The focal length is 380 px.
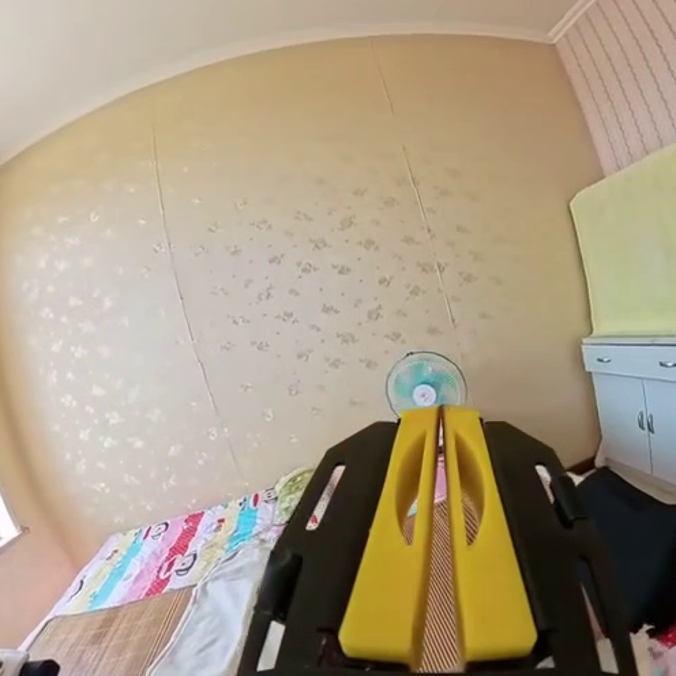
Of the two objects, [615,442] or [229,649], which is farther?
[615,442]

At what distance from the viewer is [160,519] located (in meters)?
1.960

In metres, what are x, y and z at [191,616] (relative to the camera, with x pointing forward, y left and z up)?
(0.924, 0.489, -0.777)

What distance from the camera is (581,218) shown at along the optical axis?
6.593ft

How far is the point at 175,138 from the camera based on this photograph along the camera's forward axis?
2.079 meters

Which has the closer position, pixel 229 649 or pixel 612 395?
pixel 229 649

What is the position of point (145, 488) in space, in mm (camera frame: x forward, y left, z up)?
(1968, 1129, -772)

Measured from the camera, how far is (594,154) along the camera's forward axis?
2.118 meters

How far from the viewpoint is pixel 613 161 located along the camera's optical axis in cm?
201.4

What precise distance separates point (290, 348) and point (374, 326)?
1.439 feet

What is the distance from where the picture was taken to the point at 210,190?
2055 mm

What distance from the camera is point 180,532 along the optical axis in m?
1.729

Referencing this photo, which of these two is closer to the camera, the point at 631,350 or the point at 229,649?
the point at 229,649

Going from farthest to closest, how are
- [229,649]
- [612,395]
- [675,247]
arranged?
[612,395] > [675,247] > [229,649]

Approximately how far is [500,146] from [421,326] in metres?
1.240

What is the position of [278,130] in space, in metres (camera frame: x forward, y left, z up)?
(2.076, 0.378, 1.169)

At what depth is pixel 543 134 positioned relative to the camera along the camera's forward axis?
83.18 inches

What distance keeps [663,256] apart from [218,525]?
2526mm

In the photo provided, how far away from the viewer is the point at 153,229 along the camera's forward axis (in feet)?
6.708

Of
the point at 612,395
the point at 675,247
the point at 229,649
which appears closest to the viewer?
the point at 229,649

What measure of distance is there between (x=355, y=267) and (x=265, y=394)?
793 millimetres

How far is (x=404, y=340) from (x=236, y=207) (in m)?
1.143

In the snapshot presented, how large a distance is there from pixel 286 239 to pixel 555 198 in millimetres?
1609
